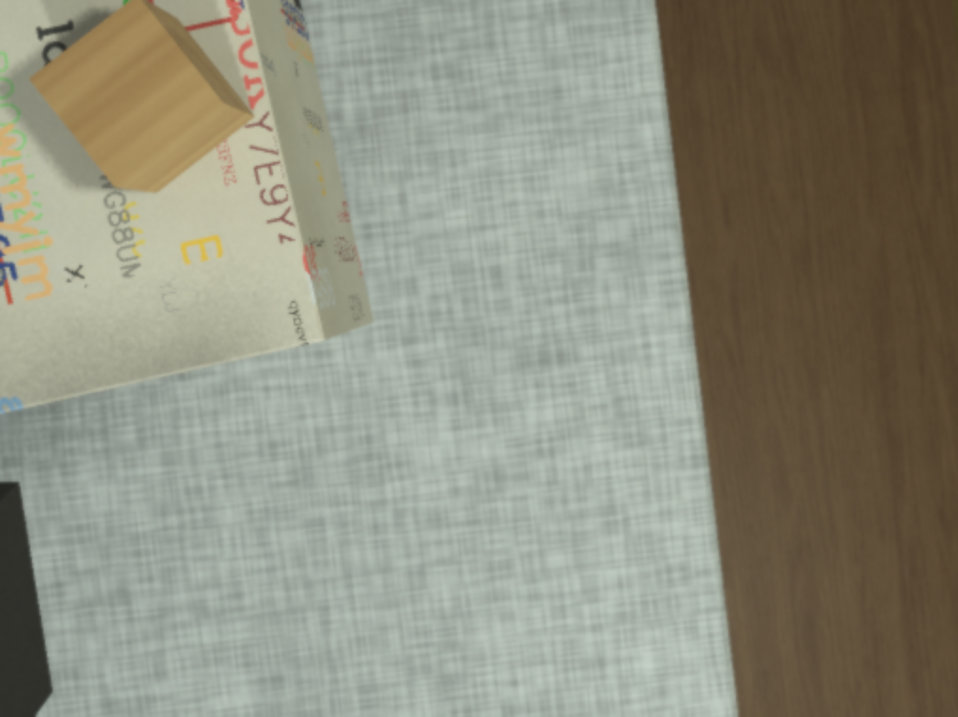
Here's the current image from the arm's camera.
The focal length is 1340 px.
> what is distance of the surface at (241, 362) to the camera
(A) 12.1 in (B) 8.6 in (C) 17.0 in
C
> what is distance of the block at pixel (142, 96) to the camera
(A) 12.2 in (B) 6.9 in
A
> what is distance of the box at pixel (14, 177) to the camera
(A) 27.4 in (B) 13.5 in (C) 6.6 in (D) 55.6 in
B
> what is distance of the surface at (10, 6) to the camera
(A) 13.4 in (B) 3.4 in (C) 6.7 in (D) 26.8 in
A
